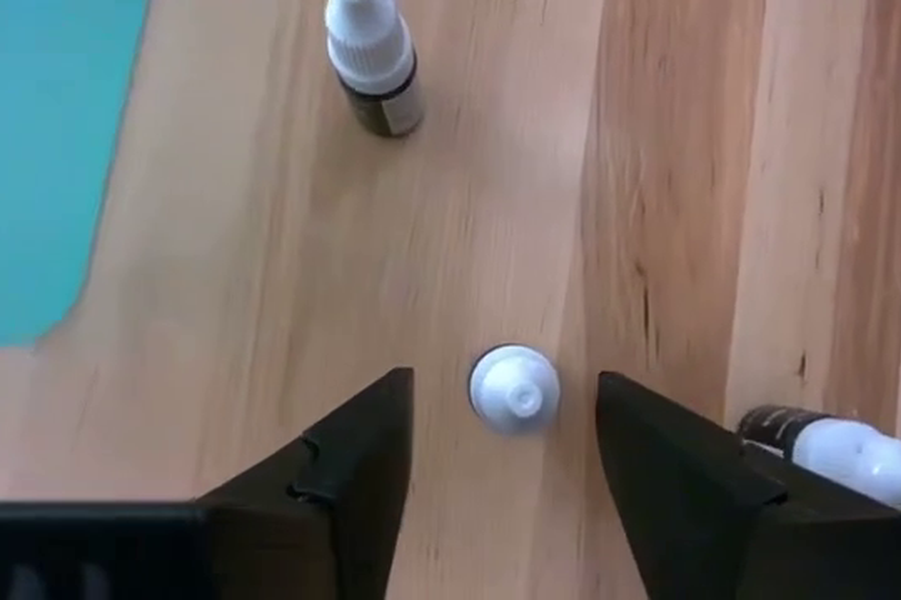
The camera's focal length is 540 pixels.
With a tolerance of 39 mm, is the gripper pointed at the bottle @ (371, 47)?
Nope
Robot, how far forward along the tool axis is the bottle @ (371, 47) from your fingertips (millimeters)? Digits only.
20
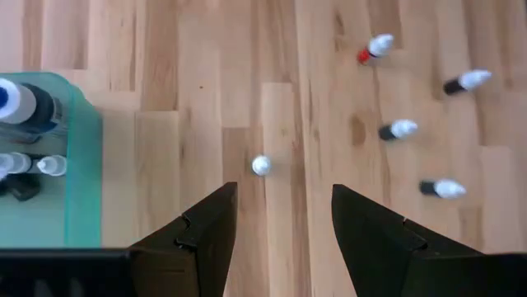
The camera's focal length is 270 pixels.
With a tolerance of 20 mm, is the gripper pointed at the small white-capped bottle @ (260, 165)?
Nope
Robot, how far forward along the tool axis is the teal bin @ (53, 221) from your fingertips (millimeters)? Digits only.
115
